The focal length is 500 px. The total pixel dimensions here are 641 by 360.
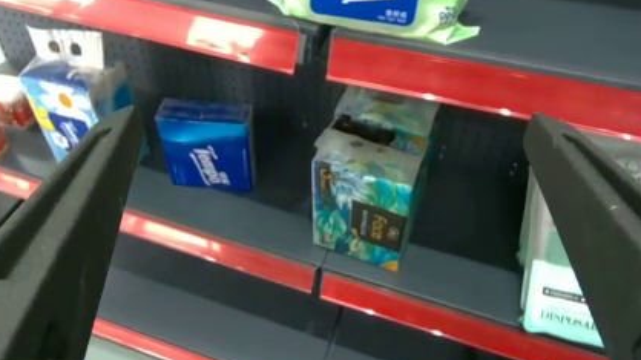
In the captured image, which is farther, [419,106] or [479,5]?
[419,106]

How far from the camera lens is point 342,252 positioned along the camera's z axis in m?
0.765

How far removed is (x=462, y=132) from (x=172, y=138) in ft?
1.582

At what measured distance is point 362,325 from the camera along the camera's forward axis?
1099mm

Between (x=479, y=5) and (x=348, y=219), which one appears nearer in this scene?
(x=479, y=5)

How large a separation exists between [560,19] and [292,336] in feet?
2.718

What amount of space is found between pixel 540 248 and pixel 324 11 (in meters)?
0.453

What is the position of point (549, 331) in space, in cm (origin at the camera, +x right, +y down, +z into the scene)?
(29.0, 19.3, 66.9)

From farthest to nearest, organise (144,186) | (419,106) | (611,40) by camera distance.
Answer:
(144,186) > (419,106) > (611,40)

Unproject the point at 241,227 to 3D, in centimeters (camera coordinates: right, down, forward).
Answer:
(-12.9, 7.6, 81.2)

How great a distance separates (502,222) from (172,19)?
0.592 m

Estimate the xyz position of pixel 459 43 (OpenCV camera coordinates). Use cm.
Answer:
(12.2, -12.1, 44.8)

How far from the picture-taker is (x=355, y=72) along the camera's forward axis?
1.535ft

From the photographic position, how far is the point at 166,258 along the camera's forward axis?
122.9 centimetres

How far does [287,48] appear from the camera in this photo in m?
0.469

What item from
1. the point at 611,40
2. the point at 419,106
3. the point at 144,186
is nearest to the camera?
the point at 611,40

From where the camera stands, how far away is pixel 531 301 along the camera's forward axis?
26.82 inches

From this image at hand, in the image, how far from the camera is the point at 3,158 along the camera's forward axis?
0.952 metres

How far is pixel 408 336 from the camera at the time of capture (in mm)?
1080

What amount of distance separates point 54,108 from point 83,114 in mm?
64

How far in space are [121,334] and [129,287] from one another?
10.8cm

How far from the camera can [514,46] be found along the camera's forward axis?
1.456 feet

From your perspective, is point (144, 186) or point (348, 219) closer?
point (348, 219)
